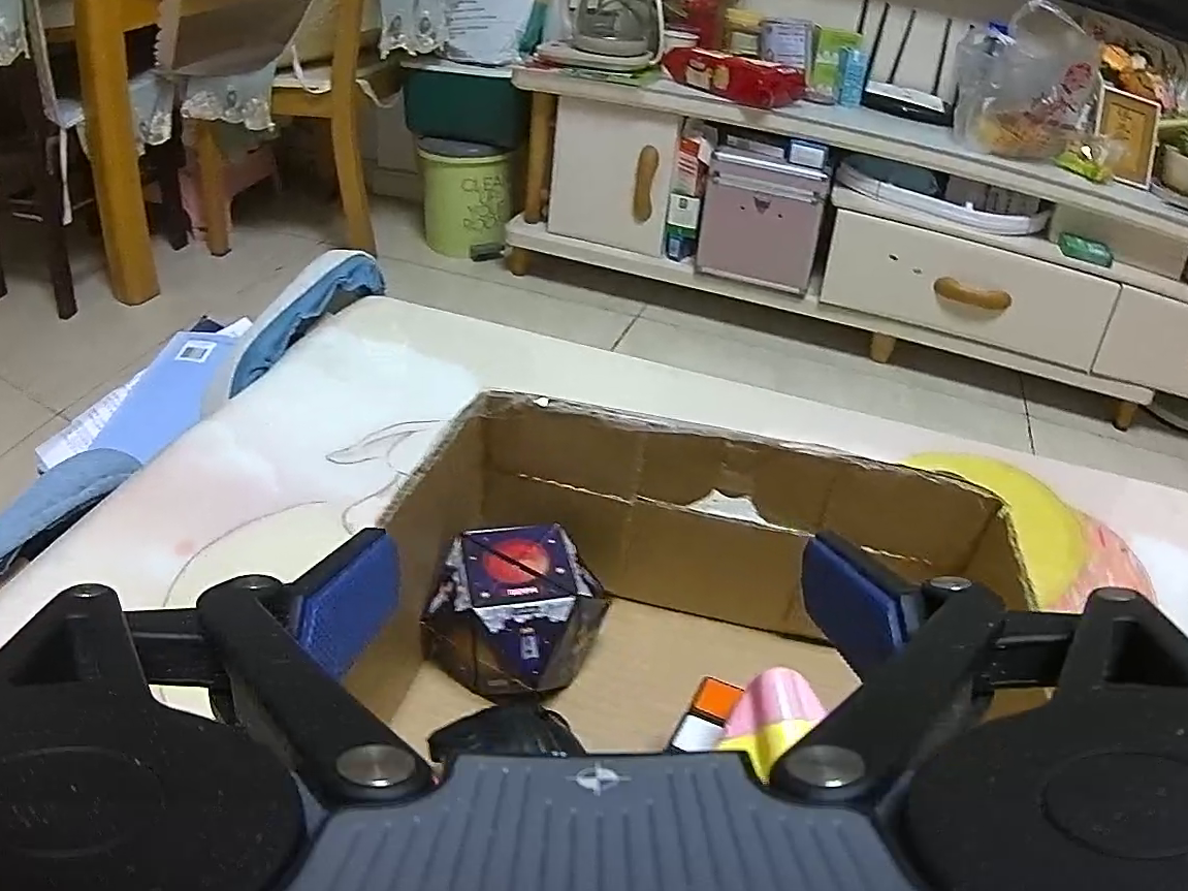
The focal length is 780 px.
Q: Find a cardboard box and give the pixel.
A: column 916, row 530
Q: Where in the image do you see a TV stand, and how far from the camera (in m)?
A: column 957, row 292, 1.205m
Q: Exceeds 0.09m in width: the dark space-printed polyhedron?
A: No.
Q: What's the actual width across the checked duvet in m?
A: I can't see the checked duvet here.
